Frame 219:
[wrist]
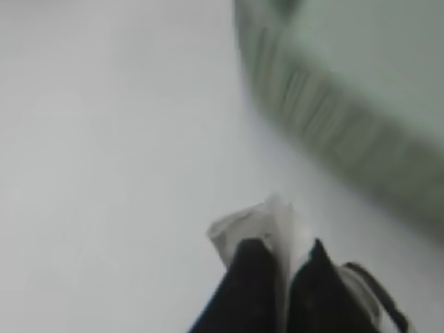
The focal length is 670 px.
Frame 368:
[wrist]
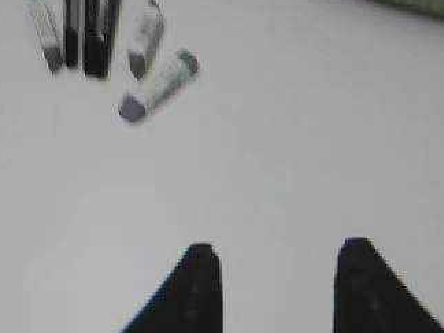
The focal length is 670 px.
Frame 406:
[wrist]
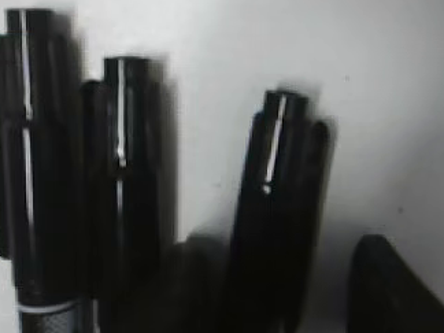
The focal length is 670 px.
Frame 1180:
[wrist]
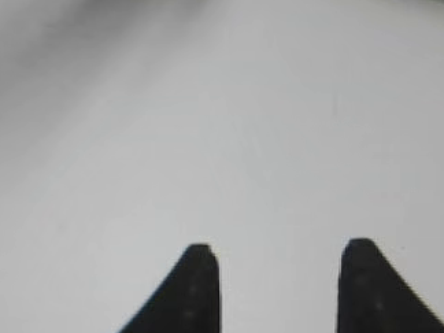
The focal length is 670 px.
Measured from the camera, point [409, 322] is 3.5 in away.
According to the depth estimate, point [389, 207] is 15.2 in from the camera.
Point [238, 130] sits 16.9 in from the camera.
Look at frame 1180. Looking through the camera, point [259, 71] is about 18.1 in away.
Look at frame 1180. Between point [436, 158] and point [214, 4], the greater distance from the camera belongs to point [214, 4].
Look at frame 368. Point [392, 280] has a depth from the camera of 4.0 in.
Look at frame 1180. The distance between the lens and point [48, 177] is 16.4 in.
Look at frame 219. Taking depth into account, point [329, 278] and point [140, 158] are 6.9 in apart.
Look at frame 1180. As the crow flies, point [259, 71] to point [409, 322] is 15.0 in.
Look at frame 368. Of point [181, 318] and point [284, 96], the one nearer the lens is point [181, 318].
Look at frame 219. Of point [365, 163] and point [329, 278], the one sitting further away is point [365, 163].
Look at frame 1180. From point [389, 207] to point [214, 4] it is 8.4 in.
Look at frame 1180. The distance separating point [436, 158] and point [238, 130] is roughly 5.0 in.
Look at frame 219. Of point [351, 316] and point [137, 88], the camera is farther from point [137, 88].
